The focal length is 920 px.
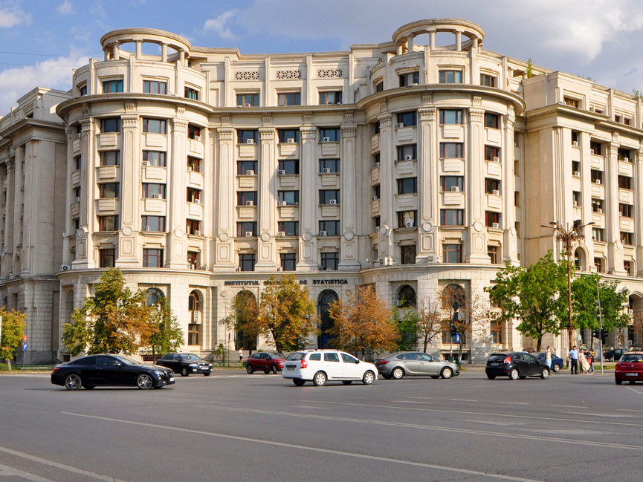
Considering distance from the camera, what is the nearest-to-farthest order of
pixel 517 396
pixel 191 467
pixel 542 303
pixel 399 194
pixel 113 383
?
pixel 191 467, pixel 517 396, pixel 113 383, pixel 542 303, pixel 399 194

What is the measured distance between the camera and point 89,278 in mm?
77089

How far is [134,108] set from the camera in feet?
253

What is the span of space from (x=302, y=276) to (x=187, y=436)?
63150 millimetres

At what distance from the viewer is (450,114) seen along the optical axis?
7425 cm

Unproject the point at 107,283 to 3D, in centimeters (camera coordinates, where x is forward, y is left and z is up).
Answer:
(6832, 1558, -304)

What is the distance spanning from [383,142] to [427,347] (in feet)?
57.8

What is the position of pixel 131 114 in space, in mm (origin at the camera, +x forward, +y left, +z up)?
(76852, 15724, 10598)

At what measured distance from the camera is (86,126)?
7850 cm

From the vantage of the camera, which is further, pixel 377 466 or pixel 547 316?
pixel 547 316

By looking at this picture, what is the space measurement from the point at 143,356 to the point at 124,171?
49.7 feet

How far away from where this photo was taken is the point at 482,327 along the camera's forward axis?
71.7m

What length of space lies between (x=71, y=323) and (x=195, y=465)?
63364 millimetres

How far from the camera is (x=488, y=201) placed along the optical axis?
74.5m

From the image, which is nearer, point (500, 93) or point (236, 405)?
point (236, 405)

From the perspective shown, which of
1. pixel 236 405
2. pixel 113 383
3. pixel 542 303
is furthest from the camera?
pixel 542 303

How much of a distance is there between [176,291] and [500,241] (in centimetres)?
2717

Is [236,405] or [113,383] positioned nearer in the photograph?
[236,405]

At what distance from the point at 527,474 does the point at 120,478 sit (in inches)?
204

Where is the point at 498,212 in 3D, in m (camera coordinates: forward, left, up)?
(75.09, -14.57, 2.39)

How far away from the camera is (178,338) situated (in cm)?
7122

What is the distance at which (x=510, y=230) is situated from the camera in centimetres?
7563

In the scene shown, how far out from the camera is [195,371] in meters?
54.3
